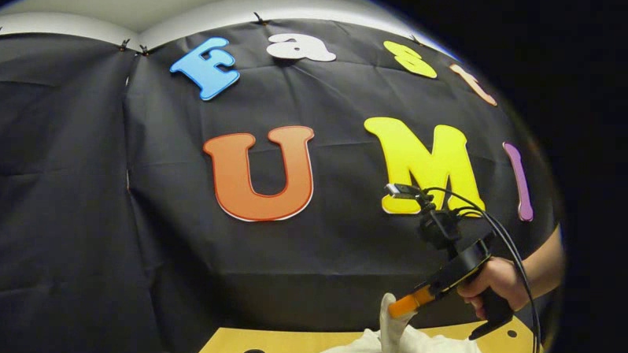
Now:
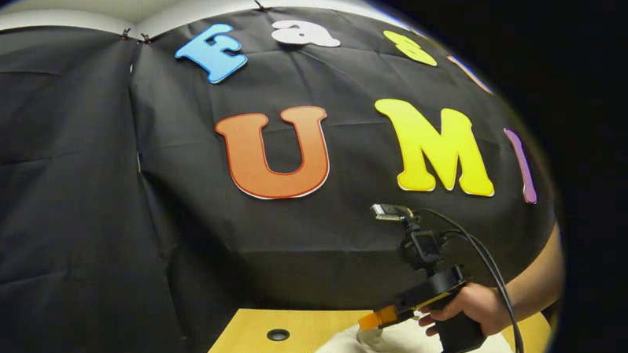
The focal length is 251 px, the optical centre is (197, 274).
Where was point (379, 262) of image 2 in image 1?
[360, 285]
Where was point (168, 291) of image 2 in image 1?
[150, 307]
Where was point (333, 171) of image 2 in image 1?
[316, 193]
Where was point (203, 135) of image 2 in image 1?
[191, 154]
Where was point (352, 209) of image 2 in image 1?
[333, 232]
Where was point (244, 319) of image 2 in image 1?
[223, 338]
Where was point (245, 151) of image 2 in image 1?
[231, 172]
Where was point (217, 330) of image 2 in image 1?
[196, 347]
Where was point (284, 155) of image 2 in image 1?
[269, 177]
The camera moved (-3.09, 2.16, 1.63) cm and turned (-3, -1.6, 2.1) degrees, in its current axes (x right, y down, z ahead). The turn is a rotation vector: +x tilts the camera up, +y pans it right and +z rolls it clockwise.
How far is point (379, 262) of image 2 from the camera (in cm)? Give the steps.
Match in image 1: (360, 285)
Lens distortion: too large to triangulate
Depth by eye ≈ 50.1 cm
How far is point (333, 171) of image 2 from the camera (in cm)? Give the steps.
Match in image 1: (316, 193)
Lens distortion: too large to triangulate
Depth by eye ≈ 49.7 cm
